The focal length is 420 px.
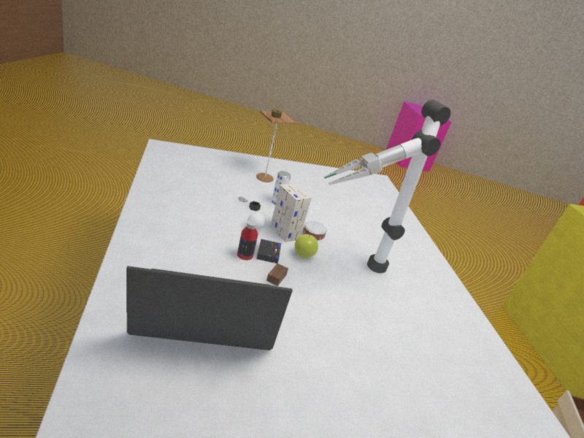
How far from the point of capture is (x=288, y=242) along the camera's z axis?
147.1 cm

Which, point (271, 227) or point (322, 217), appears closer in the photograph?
point (271, 227)

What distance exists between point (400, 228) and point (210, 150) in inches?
39.98

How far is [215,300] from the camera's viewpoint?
92.9 cm

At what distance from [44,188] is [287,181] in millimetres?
1723

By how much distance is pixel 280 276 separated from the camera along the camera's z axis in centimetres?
126.2

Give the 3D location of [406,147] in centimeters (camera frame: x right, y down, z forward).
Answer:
(31.5, -19.5, 114.9)

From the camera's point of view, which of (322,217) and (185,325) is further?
(322,217)

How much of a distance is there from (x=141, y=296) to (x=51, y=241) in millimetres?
1526

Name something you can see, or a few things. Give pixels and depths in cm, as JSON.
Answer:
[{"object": "laptop", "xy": [204, 308], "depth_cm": 94.4}, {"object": "block", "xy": [277, 274], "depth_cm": 126.4}, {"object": "bottle", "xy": [247, 241], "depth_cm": 129.4}, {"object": "box", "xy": [269, 251], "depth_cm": 136.1}]

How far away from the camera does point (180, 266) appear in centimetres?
123.8

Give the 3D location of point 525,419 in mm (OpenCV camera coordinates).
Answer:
(587, 503, 1052)

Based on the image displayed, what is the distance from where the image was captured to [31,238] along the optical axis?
2.132m

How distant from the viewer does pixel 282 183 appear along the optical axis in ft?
5.297

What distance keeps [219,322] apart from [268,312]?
0.119 m

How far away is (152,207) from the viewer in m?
1.462

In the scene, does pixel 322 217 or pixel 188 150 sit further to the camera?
pixel 188 150

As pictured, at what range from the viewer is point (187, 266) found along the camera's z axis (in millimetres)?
1247
